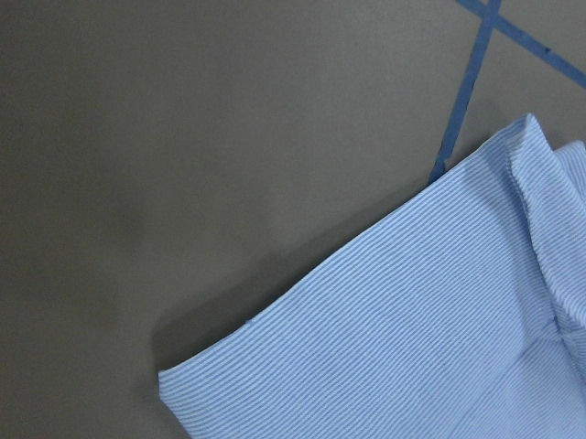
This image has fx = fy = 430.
Estimate how far from the lens the spot at (84,25) is. Measure in inches. A rough figure will do. Tell me briefly.

The depth of the spot at (84,25) is 8 in.

How far from the camera would you say the spot at (484,366) is in inches? A rough figure will do. Answer in a sentence.

Seen from the camera, the spot at (484,366) lies at a depth of 10 in.

Which of the spot at (371,16) or the spot at (106,287) is the shorter distance from the camera? Answer in a sentence.

In the depth comparison of the spot at (371,16) and the spot at (106,287), the closer one is the spot at (106,287).

Give the depth of the spot at (183,21) relative to the camera. Measure in inches. A rough figure will do. Answer in a sentence.

In camera coordinates, the spot at (183,21) has a depth of 8 in.

How far is the spot at (84,25) located from the spot at (106,287) in inches? A rough figure will do. Answer in a sentence.

A string stretched from the spot at (84,25) to the spot at (106,287) would measure 5 in.

